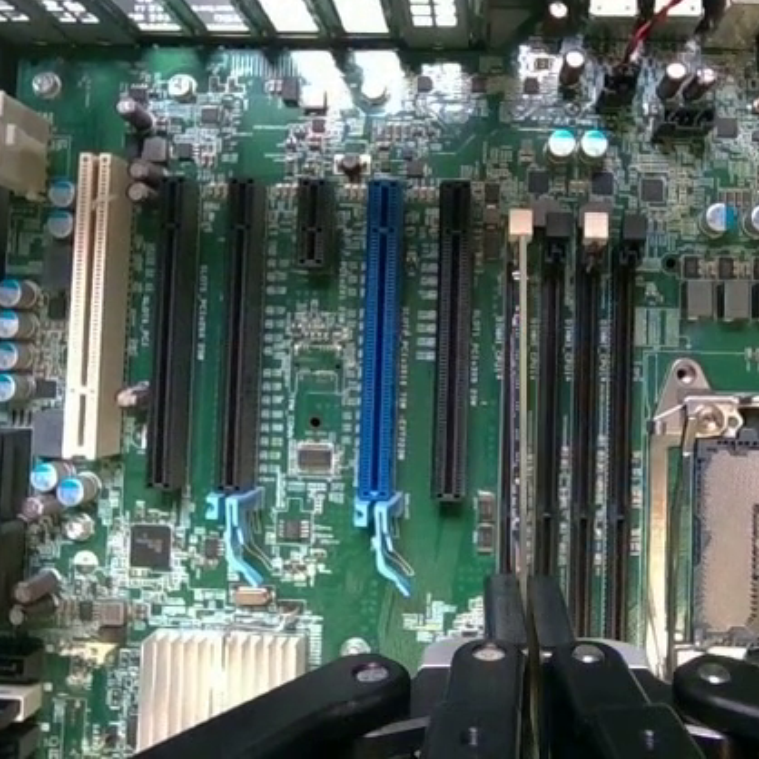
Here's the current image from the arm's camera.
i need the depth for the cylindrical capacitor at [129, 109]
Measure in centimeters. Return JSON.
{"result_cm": 20.5}
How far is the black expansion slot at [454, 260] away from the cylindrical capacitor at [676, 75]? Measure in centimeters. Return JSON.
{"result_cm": 8.2}
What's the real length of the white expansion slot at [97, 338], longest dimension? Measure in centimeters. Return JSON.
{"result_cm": 8.5}
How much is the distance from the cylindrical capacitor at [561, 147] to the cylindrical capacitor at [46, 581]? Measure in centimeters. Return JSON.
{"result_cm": 19.4}
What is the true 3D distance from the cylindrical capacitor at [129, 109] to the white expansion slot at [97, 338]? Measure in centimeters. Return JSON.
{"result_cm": 6.6}
